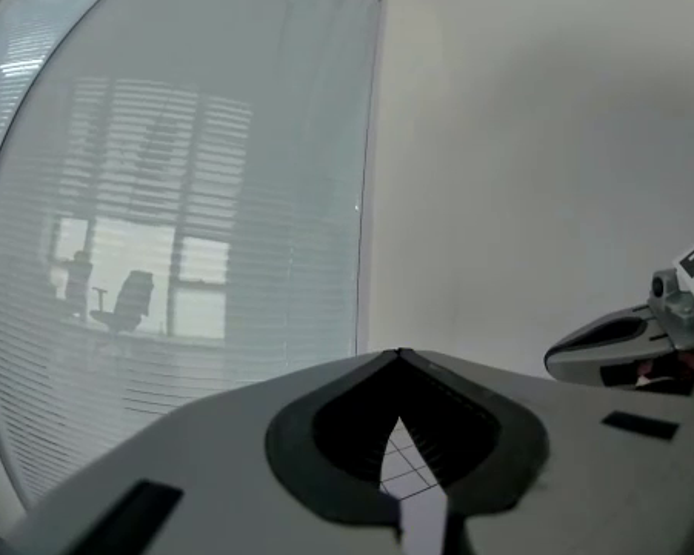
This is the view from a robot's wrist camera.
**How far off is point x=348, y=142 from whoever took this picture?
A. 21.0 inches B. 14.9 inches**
A

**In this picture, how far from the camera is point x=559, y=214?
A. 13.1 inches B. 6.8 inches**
A

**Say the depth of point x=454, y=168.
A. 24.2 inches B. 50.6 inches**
A

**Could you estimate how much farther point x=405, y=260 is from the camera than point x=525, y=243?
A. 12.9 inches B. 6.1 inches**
B

